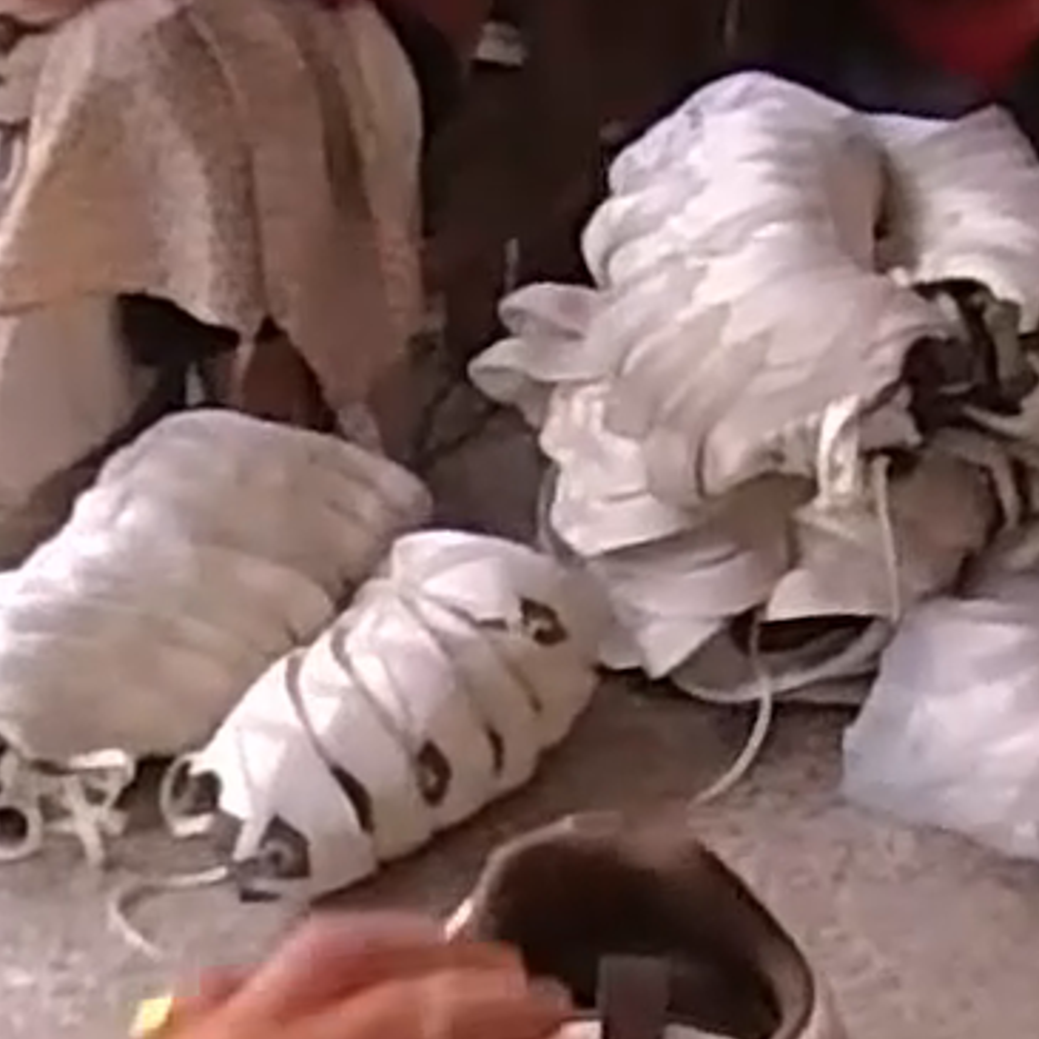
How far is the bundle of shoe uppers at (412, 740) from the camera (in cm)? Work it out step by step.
Edge pixels: (233, 885), (565, 562)
Physical size ≈ 29.7 cm
Size in pixels = √((565 - 233)² + (885 - 562)²) = 463 px
Focal length ≈ 2000 px
Depth = focal length · physical size / size in pixels = 2000 · 29.7 / 463 = 128.3 cm
